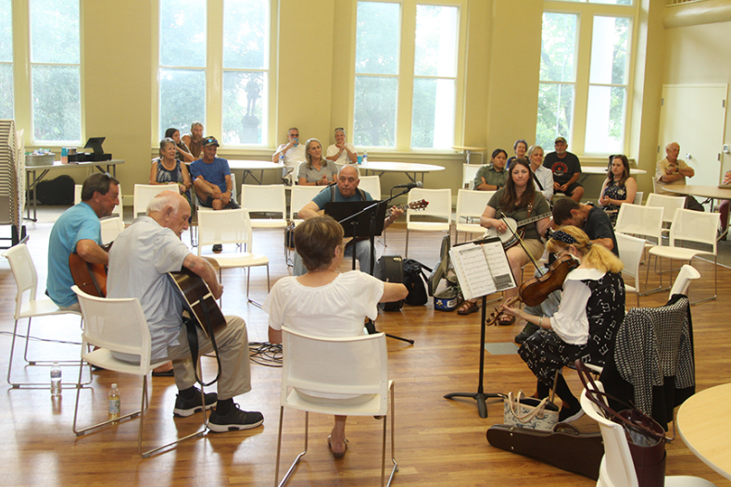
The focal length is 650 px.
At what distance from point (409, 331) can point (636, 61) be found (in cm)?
959

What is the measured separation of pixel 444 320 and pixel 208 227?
2.16 metres

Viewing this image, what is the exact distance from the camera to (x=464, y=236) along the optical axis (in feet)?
28.6

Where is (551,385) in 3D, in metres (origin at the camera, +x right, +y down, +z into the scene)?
(0.94, 0.72, 3.28)

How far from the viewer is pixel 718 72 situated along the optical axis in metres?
10.8

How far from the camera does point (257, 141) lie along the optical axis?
11.1 metres

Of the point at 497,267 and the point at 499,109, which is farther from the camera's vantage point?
the point at 499,109

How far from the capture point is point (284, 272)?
6637 millimetres

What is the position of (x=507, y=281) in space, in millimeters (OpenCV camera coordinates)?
(753, 204, 3452)

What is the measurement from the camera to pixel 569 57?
39.6ft

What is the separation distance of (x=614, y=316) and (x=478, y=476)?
1.01 m

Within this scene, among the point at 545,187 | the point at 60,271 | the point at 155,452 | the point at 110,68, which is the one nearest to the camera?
the point at 155,452

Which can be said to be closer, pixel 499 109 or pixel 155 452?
pixel 155 452

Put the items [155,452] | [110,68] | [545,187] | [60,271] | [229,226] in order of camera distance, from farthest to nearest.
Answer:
[110,68] > [545,187] > [229,226] > [60,271] > [155,452]

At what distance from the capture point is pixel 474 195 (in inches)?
284

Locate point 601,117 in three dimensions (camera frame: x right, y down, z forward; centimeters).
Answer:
(451, -242, 1241)

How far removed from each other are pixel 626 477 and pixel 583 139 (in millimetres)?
11253

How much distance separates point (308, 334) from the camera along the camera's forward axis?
8.77 ft

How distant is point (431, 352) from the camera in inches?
179

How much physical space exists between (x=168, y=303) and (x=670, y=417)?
238 cm

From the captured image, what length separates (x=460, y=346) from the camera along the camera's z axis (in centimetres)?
469

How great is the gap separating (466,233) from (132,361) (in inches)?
225

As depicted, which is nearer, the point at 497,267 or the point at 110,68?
the point at 497,267
